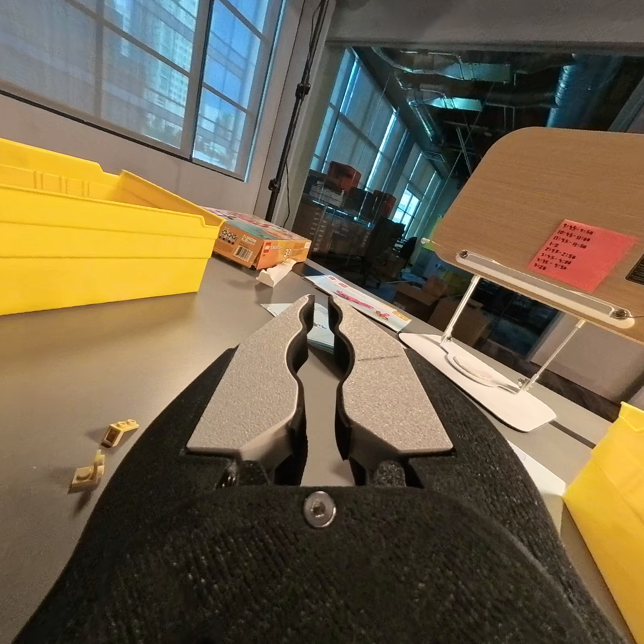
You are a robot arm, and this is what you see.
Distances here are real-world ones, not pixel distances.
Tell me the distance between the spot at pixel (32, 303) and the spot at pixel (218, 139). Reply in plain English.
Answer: The segment joining the spot at pixel (32, 303) and the spot at pixel (218, 139) has a length of 3.546 metres.
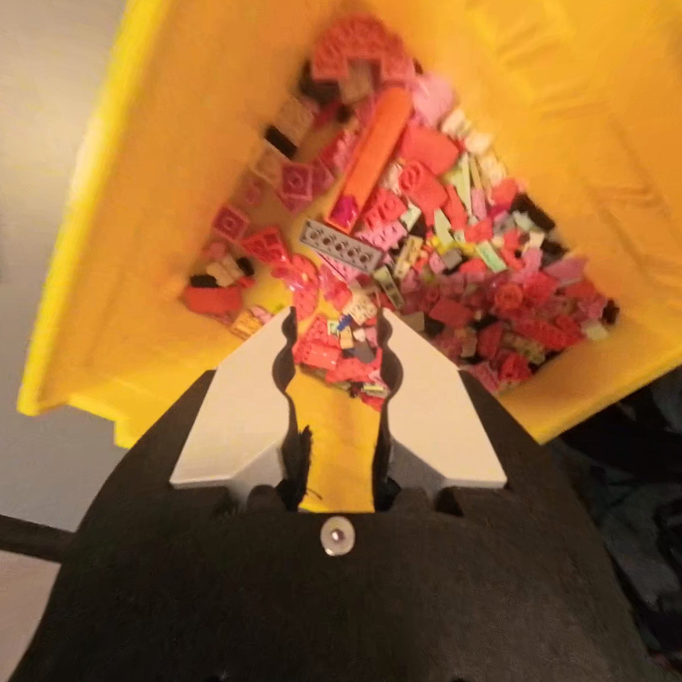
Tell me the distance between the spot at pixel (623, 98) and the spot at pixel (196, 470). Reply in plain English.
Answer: The segment joining the spot at pixel (623, 98) and the spot at pixel (196, 470) has a length of 0.149 metres.
